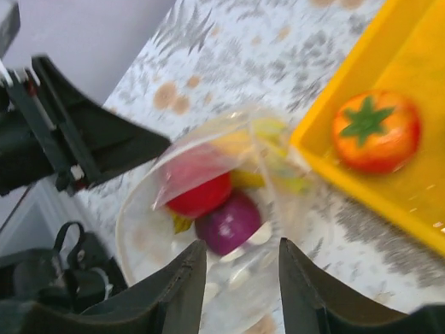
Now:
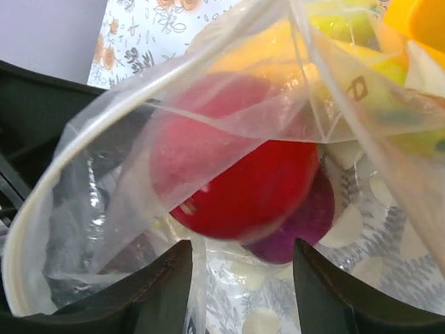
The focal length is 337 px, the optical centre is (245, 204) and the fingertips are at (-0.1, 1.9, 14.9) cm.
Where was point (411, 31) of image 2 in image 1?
[300, 143]
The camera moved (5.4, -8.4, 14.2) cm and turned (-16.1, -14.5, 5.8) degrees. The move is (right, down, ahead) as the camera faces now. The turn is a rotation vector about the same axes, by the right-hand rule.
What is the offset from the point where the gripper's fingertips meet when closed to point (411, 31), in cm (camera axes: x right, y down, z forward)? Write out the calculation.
Same point in image 1: (300, 143)
Lens distortion: small, but the point shifts too little to triangulate reliably
Depth ≈ 13.0 cm
Right of the camera ≈ 6.5 cm
Down from the camera ≈ -6.8 cm
From the fingertips = (right, down, depth) − fingertips = (6.5, -6.8, 13.0) − (-0.1, 1.9, 14.9) = (6.6, -8.7, -1.9) cm
Would the fingertips close on that exact spot? no
